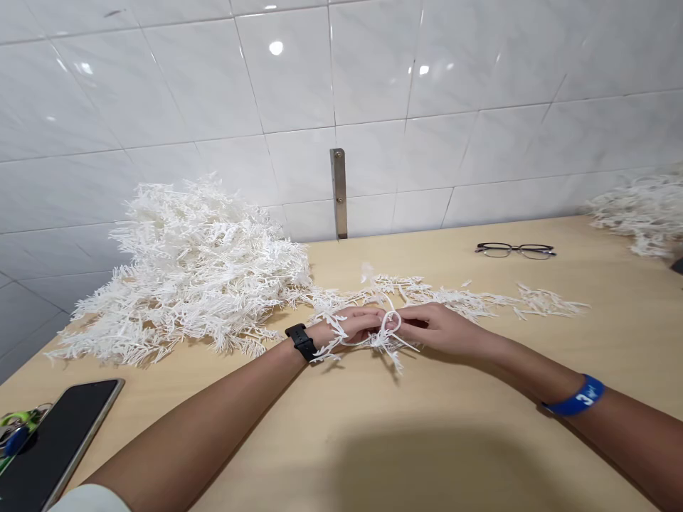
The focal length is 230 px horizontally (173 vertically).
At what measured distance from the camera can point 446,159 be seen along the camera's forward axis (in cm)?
58.0

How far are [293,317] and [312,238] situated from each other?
0.350m

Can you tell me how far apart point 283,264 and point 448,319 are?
25.6cm

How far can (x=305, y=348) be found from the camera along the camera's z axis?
0.942 feet

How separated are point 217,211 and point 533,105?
682mm

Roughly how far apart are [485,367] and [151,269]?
510 mm

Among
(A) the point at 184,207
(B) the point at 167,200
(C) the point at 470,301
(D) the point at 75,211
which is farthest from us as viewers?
(D) the point at 75,211

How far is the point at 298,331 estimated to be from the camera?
0.302m

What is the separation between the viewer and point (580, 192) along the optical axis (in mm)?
737

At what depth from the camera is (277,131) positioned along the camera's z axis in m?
0.460

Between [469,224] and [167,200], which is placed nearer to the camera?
[167,200]

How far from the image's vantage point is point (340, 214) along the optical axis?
632 millimetres

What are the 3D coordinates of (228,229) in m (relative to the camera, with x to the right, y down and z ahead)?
(-0.179, -0.056, 0.336)

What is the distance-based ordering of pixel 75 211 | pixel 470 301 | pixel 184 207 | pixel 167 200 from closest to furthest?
pixel 184 207, pixel 167 200, pixel 470 301, pixel 75 211

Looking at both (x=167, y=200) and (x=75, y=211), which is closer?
(x=167, y=200)

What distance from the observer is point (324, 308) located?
0.383 metres

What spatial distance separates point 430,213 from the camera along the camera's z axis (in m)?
0.689

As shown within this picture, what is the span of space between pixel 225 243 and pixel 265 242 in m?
0.074

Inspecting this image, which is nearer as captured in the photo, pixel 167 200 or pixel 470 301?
pixel 167 200

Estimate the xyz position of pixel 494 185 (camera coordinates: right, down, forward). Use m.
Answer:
(0.403, -0.253, 0.669)

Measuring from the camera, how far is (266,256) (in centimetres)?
37.3

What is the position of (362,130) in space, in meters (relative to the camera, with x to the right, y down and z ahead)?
(0.041, -0.354, 0.497)

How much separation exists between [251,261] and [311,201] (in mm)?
327
